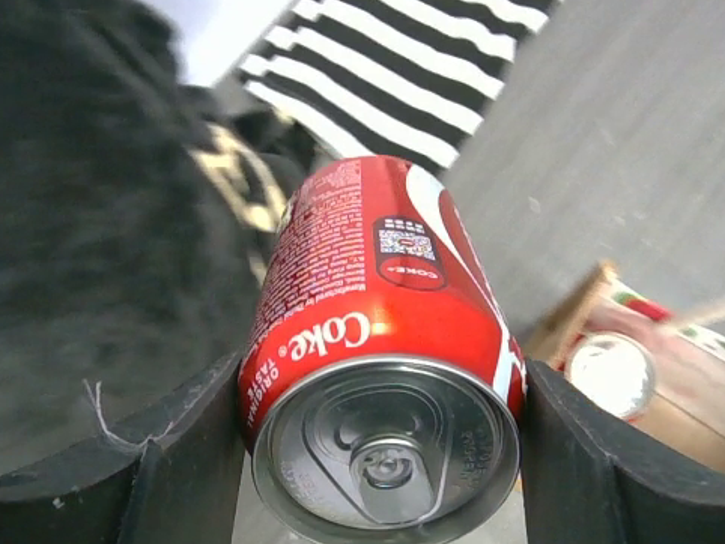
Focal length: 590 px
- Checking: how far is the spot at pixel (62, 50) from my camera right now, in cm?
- 28.3 centimeters
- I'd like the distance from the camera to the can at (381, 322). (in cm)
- 11.1 centimeters
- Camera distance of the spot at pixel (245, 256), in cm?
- 39.5 centimeters
